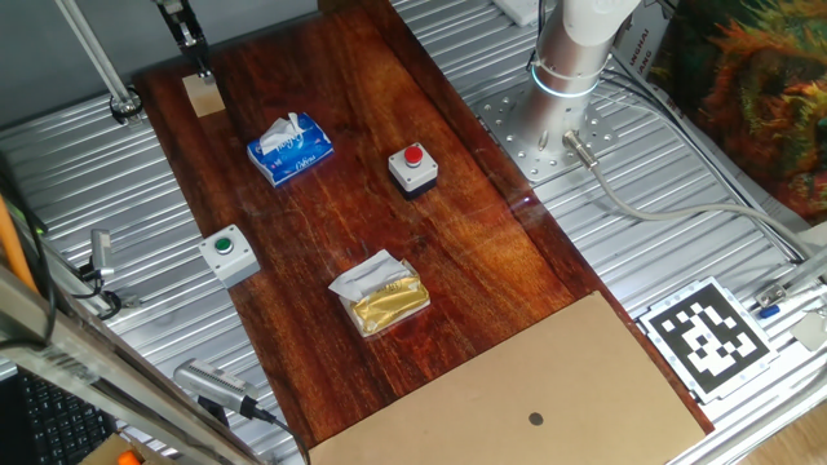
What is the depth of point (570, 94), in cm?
107.8
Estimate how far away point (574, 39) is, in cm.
96.6
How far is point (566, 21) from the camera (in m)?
0.94
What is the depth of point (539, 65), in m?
1.06
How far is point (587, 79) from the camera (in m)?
1.05
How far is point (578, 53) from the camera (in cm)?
99.0
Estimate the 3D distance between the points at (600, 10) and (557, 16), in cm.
7.8
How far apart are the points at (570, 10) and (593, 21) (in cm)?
4.3
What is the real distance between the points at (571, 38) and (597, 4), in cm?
7.8
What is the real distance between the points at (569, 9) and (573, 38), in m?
0.06
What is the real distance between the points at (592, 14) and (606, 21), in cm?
3.0
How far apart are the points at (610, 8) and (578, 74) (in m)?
0.14
